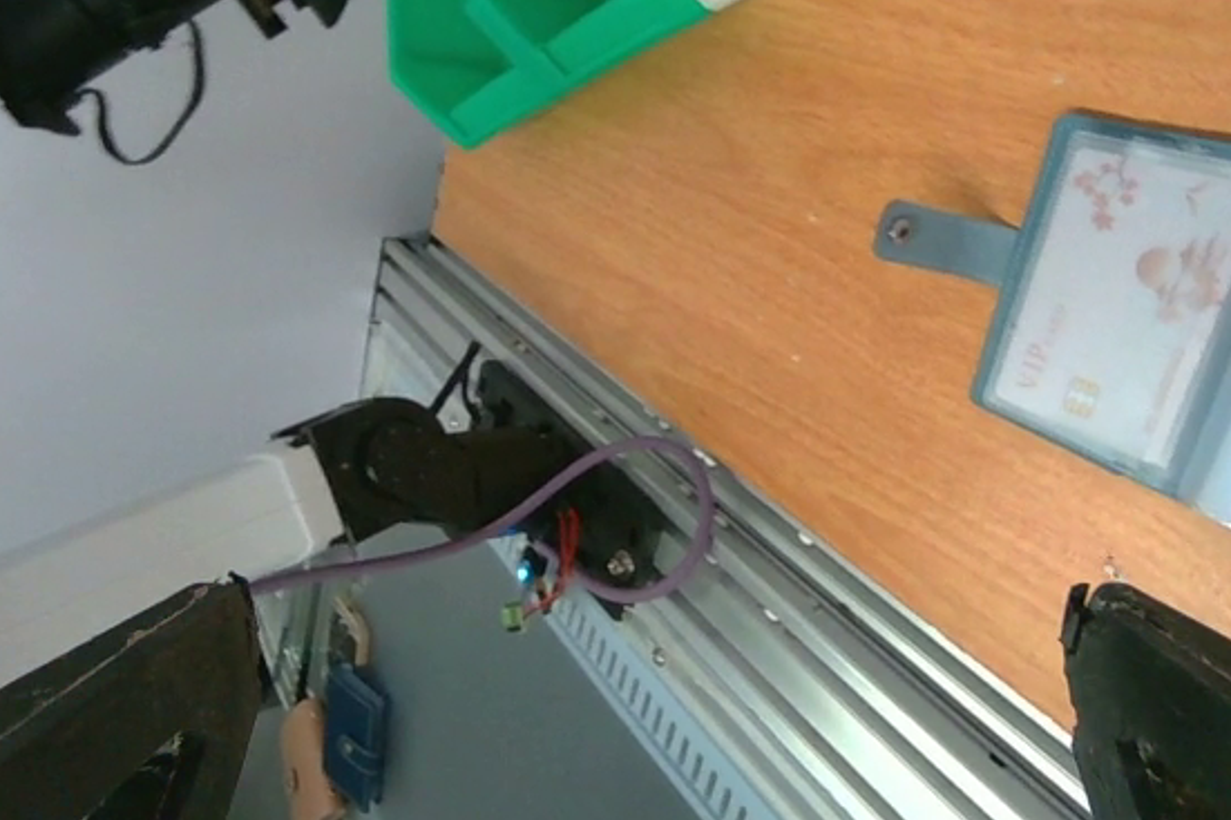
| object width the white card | 0.056 meters |
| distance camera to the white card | 0.259 meters |
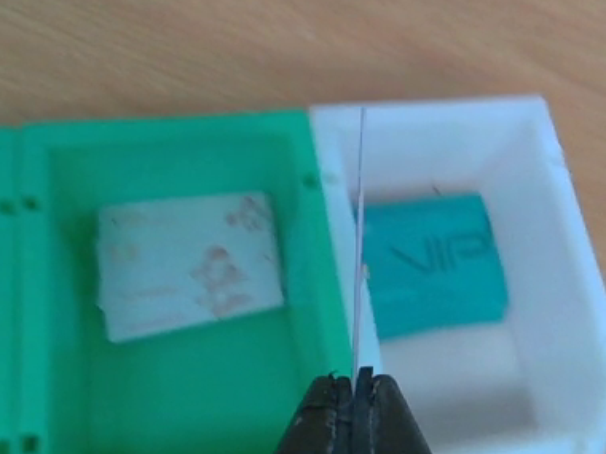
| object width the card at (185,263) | 0.087 meters |
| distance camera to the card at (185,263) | 0.312 meters |
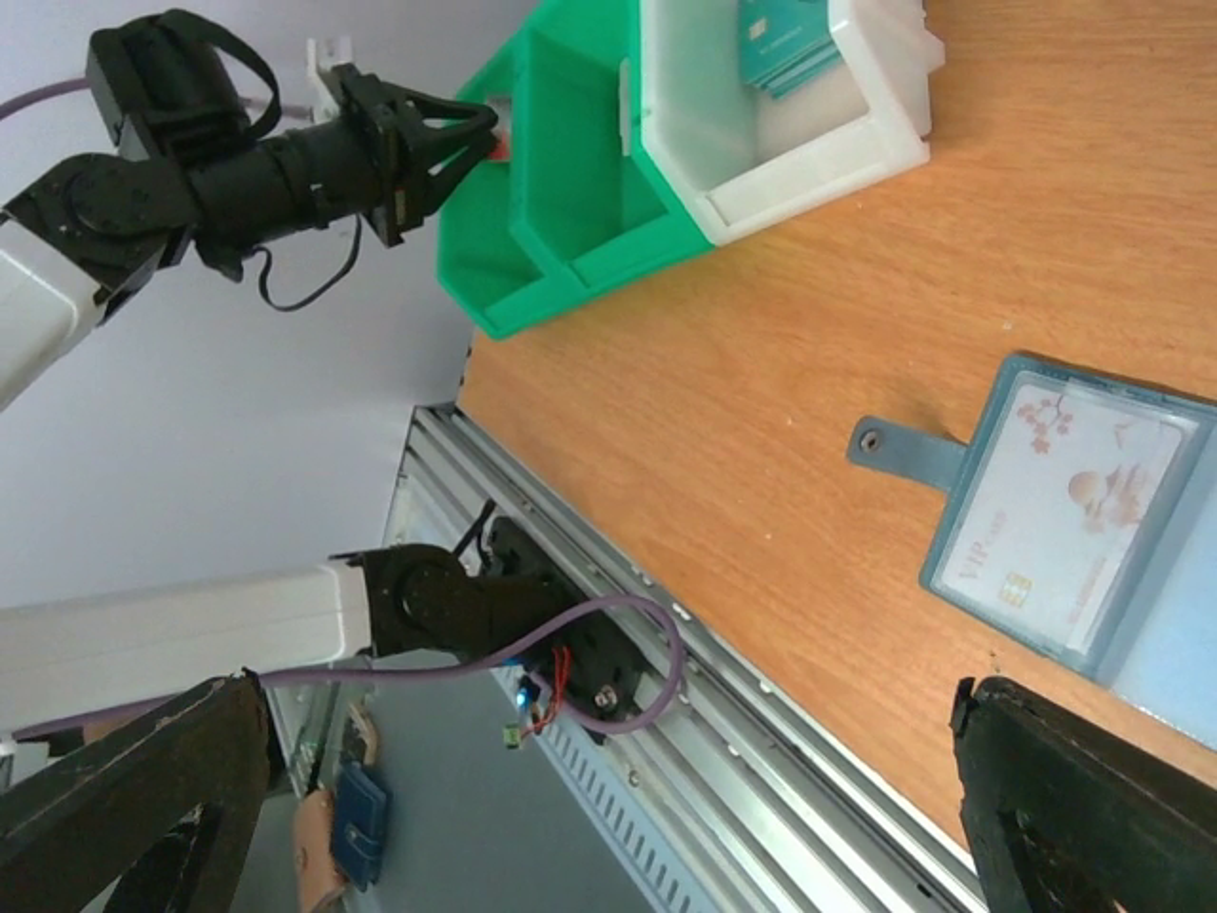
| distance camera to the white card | 0.267 meters |
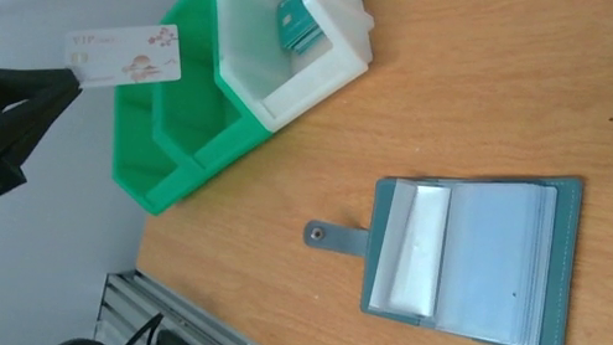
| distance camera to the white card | 0.380 meters |
